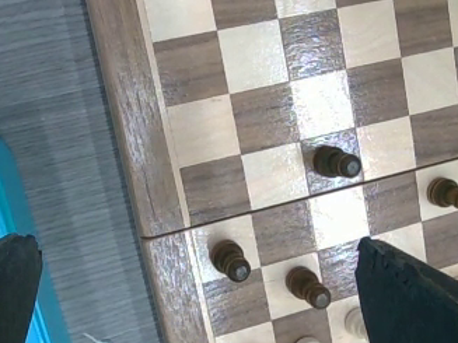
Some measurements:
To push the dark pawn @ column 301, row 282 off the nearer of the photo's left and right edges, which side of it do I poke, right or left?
left
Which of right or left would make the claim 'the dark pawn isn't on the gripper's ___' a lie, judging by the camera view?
right
